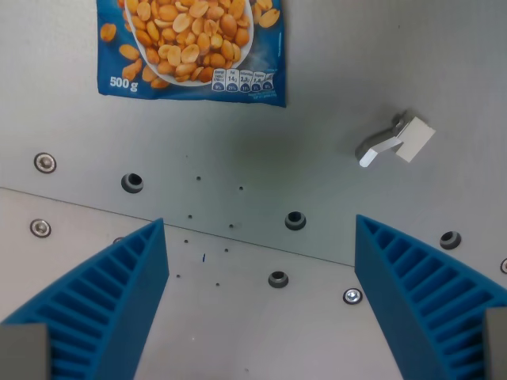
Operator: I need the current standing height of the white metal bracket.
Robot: 2.0cm
